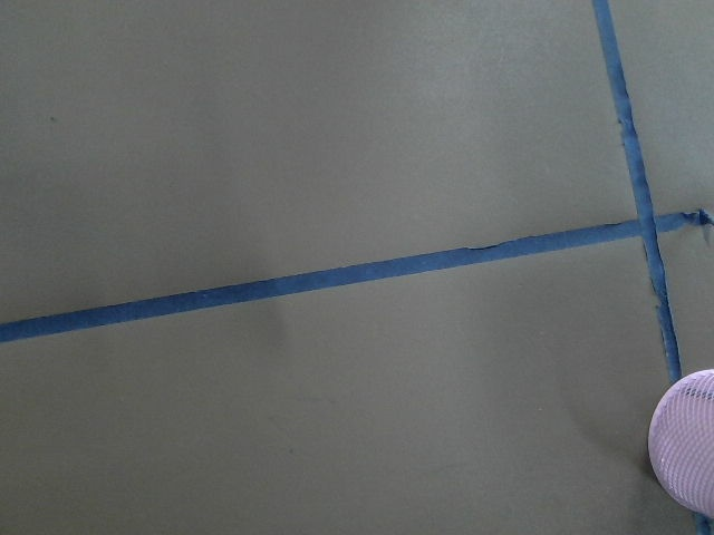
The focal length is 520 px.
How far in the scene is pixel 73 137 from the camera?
284 mm

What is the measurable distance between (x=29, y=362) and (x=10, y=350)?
1.2 cm

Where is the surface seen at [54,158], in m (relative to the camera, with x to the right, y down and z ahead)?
(-0.166, -0.061, 0.283)

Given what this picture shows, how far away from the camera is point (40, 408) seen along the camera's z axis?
0.901 feet

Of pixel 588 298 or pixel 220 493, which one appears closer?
pixel 220 493

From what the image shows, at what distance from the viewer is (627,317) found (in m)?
0.302

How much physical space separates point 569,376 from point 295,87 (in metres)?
0.228

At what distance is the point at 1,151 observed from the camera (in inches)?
11.06

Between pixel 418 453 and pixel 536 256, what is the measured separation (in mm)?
130

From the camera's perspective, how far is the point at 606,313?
30.1 cm

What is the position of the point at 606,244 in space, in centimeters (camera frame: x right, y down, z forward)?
(14.6, -1.5, 30.4)

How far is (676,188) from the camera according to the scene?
0.309 metres

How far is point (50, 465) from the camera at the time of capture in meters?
0.273

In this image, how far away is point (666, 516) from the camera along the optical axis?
0.297 metres

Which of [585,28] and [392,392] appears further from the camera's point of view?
[585,28]

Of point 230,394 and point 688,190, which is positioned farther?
point 688,190

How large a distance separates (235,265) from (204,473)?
0.113 meters

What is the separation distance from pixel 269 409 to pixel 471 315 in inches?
4.88

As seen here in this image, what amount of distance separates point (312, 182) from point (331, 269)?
0.165ft

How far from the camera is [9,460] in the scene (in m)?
0.272

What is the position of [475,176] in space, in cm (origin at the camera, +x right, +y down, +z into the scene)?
(6.8, -5.4, 30.0)
